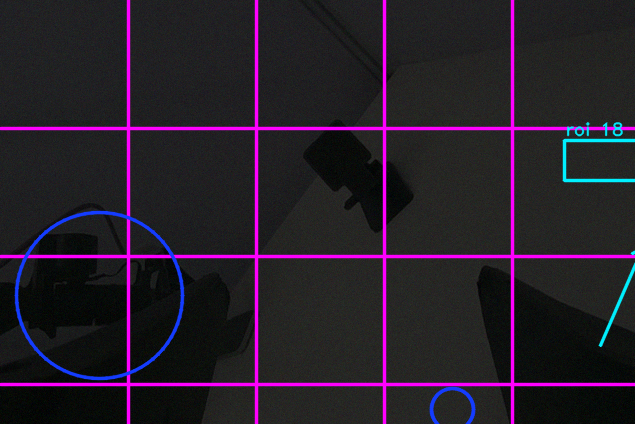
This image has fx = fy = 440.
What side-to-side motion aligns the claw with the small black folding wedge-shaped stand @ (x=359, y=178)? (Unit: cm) Should be 0.3 centimeters to the right.
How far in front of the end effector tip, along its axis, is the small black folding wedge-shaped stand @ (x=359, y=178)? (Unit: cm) 31.3 centimeters more.
